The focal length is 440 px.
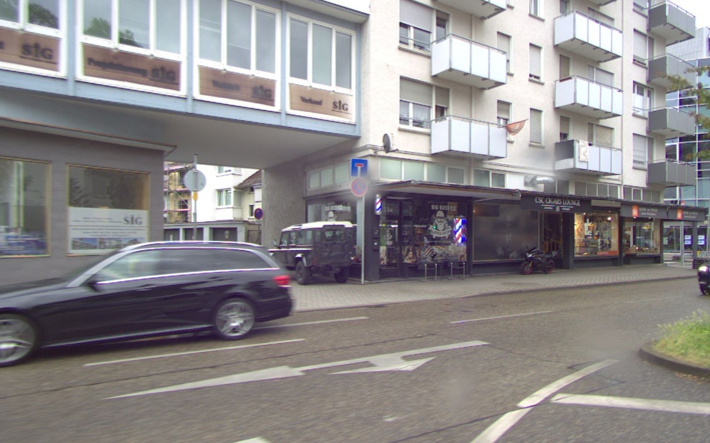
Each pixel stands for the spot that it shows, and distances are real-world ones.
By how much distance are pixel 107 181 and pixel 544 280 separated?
715 inches

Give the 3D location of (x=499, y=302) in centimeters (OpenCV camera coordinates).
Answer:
(339, 184, 1048)

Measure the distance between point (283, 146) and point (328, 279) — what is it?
20.6 feet

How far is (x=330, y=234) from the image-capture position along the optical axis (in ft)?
47.6

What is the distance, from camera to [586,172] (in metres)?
22.8

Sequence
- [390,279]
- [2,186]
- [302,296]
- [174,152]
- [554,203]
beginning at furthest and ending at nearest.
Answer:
[174,152] > [554,203] > [390,279] > [2,186] > [302,296]

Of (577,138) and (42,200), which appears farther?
(577,138)

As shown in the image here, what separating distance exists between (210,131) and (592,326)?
13090 mm

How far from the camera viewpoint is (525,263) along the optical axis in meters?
19.0

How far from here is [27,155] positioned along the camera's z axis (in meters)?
10.8

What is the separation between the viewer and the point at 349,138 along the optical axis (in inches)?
637

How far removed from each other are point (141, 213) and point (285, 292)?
7904 millimetres

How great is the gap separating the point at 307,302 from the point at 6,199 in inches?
414

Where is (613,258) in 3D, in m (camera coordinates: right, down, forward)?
(13.97, 1.96, 24.53)

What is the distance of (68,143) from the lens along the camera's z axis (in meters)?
11.6

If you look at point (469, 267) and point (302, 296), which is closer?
point (302, 296)

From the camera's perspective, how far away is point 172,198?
47.1 meters

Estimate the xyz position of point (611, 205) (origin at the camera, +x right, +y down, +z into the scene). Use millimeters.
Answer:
(13695, -812, 24295)

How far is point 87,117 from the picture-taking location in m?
12.0

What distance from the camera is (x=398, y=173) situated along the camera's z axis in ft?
52.8

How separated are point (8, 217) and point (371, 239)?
10.3m

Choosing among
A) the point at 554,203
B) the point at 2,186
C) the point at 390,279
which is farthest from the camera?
the point at 554,203

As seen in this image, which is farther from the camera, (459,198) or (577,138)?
(577,138)
